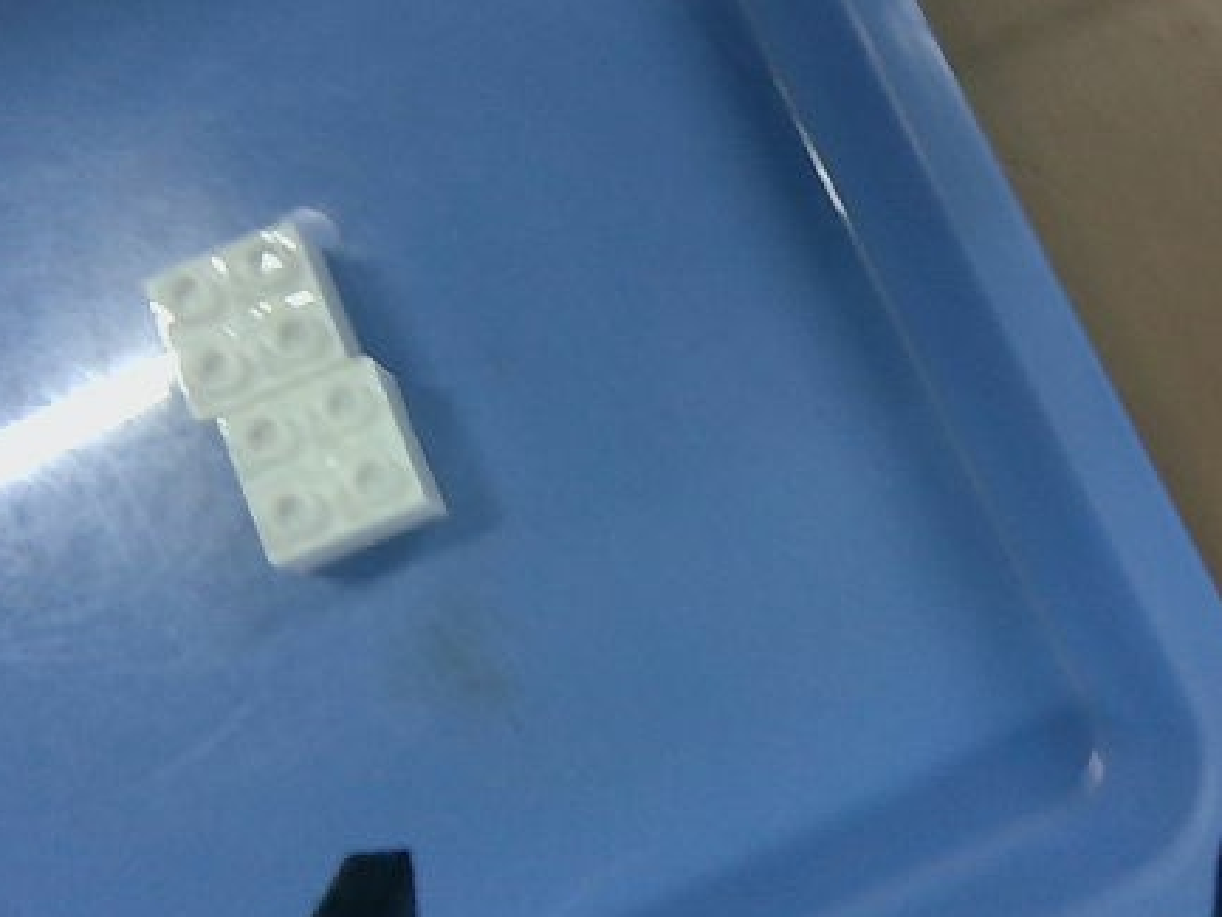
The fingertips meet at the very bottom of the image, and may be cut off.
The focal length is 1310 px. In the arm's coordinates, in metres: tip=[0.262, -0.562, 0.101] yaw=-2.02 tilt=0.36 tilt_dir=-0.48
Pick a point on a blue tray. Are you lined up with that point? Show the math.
Blue tray: pixel (808, 726)
Going straight down, the gripper lands at: (770, 824)
Offset right in the picture: about 0.008 m
Offset up in the picture: about 0.018 m
Picture right, in the arm's axes = (cos(yaw), sin(yaw)) = (cos(-2.02), sin(-2.02)) = (-0.434, -0.901)
Picture up, in the arm's axes = (-sin(yaw), cos(yaw)) = (0.901, -0.434)
Move = offset right * picture right + offset up * picture up = 0.008 * (-0.434, -0.901) + 0.018 * (0.901, -0.434) = (0.013, -0.015) m
Goal = tip + move = (0.262, -0.562) + (0.013, -0.015) = (0.275, -0.577) m
Distance to move = sqrt(0.013^2 + (-0.015)^2) = 0.01985 m
Lined up (within 0.02 m)? 0.01985 < 0.02, so yes
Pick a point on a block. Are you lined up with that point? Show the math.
Block: pixel (325, 452)
Going straight down, the gripper lands at: (770, 824)
Offset right in the picture: about -0.084 m
Offset up in the picture: about 0.071 m
Picture right, in the arm's axes = (cos(yaw), sin(yaw)) = (cos(-2.02), sin(-2.02)) = (-0.434, -0.901)
Picture up, in the arm's axes = (-sin(yaw), cos(yaw)) = (0.901, -0.434)
Move = offset right * picture right + offset up * picture up = -0.084 * (-0.434, -0.901) + 0.071 * (0.901, -0.434) = (0.100, 0.045) m
Goal = tip + move = (0.262, -0.562) + (0.100, 0.045) = (0.362, -0.517) m
Distance to move = sqrt(0.100^2 + 0.045^2) = 0.110 m
Lined up (within 0.02 m)? 0.110 >= 0.02, so no
